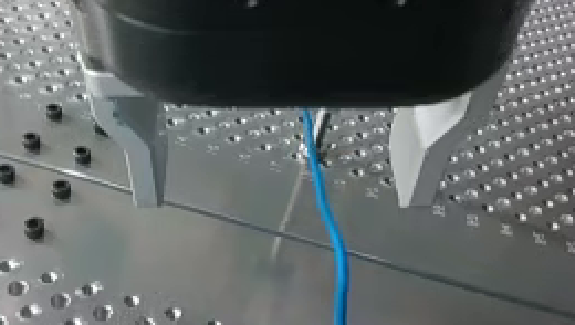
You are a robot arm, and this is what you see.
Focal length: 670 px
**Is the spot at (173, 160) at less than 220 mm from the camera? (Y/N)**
N.

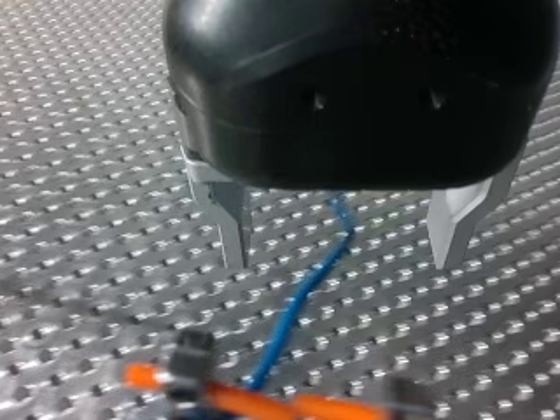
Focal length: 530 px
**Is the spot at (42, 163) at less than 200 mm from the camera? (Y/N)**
N.

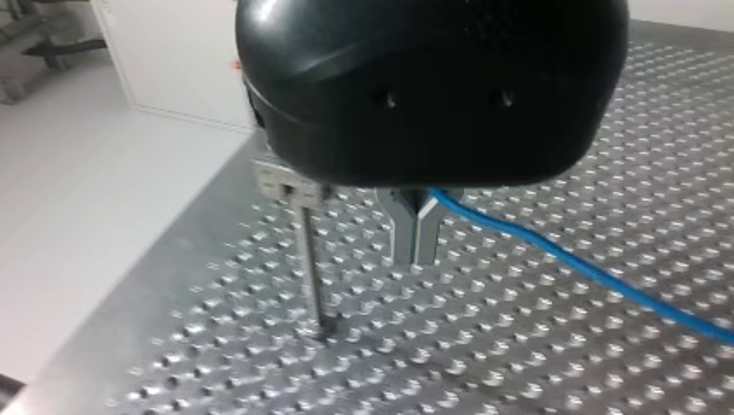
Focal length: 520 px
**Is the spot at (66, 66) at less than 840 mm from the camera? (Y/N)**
N.

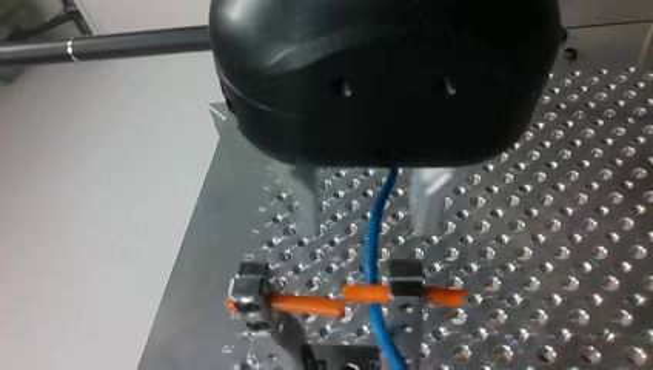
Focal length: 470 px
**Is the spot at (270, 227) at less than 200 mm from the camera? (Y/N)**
N.

